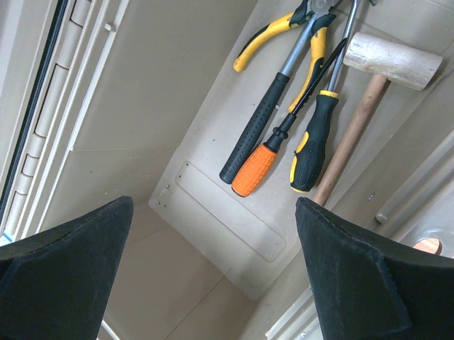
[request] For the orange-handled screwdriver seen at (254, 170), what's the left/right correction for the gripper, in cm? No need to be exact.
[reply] Right: 4cm
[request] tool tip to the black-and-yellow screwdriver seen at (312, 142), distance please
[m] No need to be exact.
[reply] 0.15m
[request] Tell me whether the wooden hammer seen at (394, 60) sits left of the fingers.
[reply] No
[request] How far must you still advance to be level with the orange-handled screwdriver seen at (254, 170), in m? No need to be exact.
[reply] 0.11m
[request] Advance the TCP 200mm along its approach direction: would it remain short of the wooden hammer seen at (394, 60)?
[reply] No
